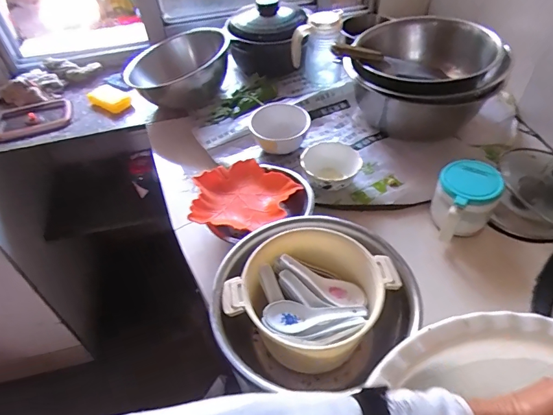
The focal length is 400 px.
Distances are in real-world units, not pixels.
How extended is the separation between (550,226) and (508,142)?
23.3cm

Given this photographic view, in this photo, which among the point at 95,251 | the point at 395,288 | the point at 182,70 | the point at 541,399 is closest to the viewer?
the point at 541,399

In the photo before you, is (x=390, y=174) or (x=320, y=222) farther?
(x=390, y=174)

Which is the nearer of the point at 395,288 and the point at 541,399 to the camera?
the point at 541,399

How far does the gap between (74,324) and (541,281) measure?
3.985ft

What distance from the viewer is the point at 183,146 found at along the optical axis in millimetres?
1111

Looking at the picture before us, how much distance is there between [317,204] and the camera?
750 millimetres

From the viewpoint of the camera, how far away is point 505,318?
1.458ft

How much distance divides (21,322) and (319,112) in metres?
1.00

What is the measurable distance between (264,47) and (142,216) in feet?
2.08

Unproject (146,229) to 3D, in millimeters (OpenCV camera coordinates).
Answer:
(-413, 69, 1279)

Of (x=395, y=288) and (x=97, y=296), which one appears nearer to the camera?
(x=395, y=288)

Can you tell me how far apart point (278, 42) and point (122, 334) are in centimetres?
102.0

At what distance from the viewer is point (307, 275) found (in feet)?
1.82

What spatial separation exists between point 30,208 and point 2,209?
0.07 meters

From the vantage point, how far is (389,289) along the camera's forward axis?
0.49 metres

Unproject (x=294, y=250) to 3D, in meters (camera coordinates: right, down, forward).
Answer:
(0.025, 0.061, 0.564)

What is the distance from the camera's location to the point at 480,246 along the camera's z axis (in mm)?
685

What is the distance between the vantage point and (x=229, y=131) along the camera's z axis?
915mm

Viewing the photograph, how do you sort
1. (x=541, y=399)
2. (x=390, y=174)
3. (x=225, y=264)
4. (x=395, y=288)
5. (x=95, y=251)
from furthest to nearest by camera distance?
1. (x=95, y=251)
2. (x=390, y=174)
3. (x=225, y=264)
4. (x=395, y=288)
5. (x=541, y=399)

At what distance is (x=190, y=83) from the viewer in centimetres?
101.0

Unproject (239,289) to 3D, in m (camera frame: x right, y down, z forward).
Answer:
(-0.046, 0.102, 0.497)

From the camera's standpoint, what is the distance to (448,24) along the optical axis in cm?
85.6
